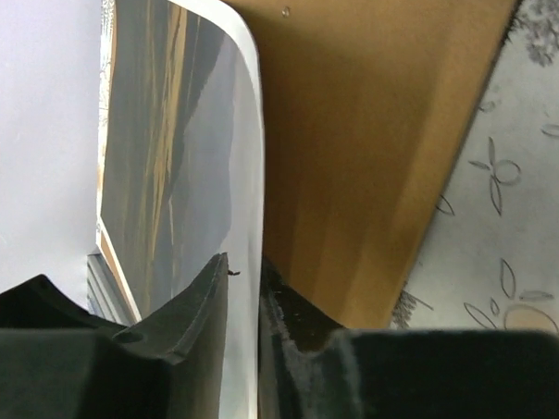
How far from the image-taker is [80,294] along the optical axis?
2.027ft

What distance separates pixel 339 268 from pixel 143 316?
0.261 m

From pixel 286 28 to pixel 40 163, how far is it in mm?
475

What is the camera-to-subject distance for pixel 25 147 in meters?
0.504

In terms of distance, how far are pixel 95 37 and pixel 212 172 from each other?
0.398m

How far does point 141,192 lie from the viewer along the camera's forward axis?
0.360 m

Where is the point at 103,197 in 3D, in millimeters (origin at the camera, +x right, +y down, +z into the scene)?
(-220, -15, 481)

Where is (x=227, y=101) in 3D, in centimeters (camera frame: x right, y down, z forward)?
(-3.0, -6.1, 22.5)

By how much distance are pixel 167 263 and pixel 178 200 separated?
0.056m

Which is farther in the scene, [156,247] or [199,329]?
[156,247]

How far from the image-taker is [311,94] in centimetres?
17.1

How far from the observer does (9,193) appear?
0.511 metres

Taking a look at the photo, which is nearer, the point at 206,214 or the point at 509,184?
the point at 509,184

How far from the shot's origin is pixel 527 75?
0.109 m

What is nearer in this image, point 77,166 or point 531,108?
point 531,108

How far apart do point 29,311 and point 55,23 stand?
0.416 m

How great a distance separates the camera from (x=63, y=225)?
567 millimetres

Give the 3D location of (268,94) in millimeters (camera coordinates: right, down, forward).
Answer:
(-5, -56, 195)

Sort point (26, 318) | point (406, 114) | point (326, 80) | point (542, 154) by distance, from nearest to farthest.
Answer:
point (542, 154) → point (406, 114) → point (326, 80) → point (26, 318)

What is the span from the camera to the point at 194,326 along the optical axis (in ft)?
0.259

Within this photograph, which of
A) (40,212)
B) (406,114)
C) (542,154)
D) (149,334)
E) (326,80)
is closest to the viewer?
(149,334)

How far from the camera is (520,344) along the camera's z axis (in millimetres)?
35

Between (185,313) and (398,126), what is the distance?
9.4 cm
